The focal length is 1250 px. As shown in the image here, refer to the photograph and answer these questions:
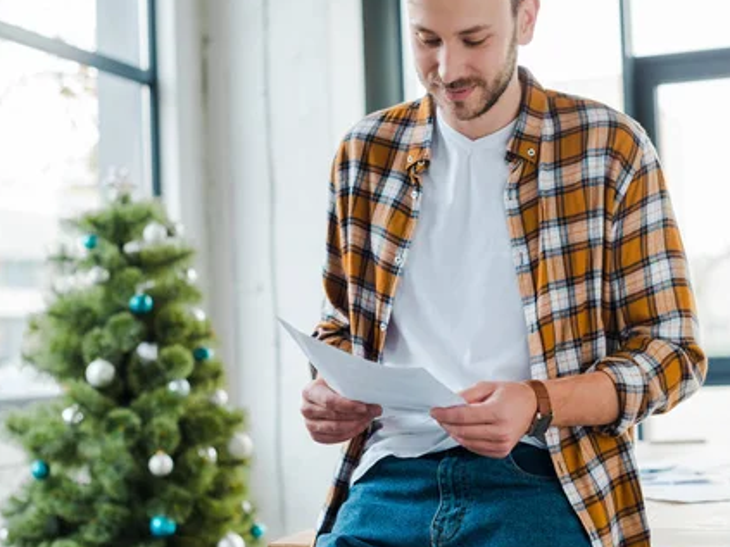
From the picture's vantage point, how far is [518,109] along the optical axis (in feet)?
4.55

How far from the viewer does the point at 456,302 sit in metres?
1.32

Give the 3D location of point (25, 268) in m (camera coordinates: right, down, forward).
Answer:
(-0.91, -0.01, 3.41)

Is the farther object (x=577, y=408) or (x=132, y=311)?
(x=132, y=311)

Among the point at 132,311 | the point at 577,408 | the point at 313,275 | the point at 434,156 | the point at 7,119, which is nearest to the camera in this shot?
the point at 577,408

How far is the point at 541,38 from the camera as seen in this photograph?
4445 mm

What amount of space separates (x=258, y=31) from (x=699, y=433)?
2.02m

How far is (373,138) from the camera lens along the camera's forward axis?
4.75ft

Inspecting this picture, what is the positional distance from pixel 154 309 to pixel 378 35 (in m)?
1.77

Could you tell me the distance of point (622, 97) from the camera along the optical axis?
4333 mm

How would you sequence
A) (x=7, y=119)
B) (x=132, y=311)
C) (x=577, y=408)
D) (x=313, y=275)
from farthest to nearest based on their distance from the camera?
(x=313, y=275) → (x=7, y=119) → (x=132, y=311) → (x=577, y=408)

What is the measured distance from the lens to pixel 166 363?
2873mm

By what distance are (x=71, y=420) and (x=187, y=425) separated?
0.89ft

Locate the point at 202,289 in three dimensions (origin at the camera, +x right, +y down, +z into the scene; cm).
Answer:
(-54, 5, 418)

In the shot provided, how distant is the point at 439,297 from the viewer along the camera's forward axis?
1.33 m

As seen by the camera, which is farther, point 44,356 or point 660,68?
point 660,68

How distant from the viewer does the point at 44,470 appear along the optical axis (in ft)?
9.14

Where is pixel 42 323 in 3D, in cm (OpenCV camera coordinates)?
(-75, 12, 293)

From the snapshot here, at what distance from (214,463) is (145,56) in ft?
5.52

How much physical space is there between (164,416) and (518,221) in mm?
1669

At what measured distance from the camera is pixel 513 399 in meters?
1.15

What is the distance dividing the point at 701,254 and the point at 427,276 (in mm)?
3112

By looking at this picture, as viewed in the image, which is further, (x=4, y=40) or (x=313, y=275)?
(x=313, y=275)
